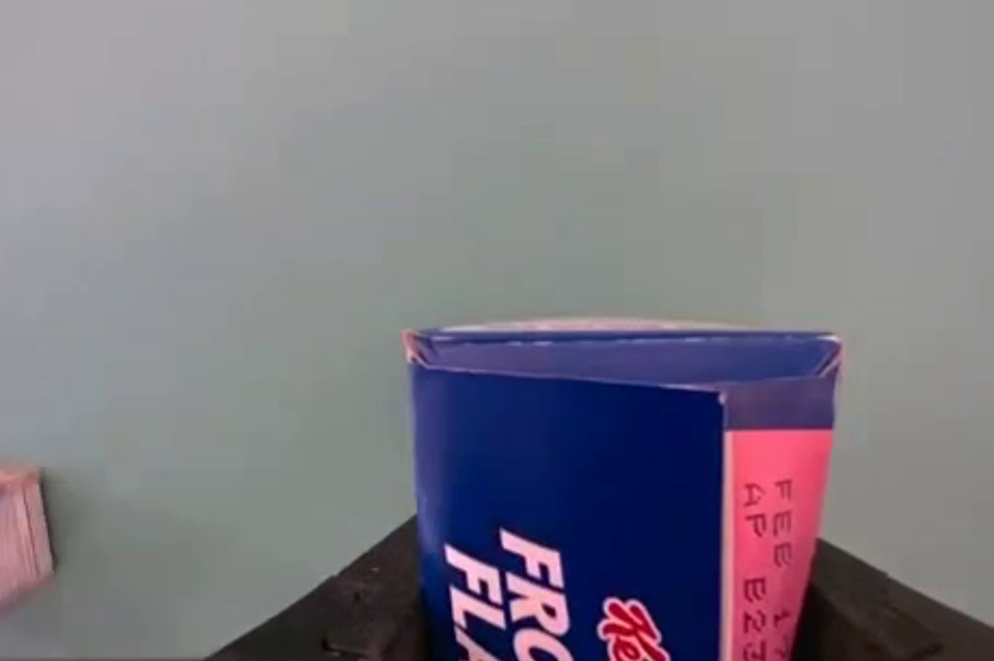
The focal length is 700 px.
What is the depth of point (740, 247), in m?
0.232
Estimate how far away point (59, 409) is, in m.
0.257
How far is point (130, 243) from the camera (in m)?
0.244
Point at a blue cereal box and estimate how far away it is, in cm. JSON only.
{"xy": [623, 439], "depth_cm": 6.1}
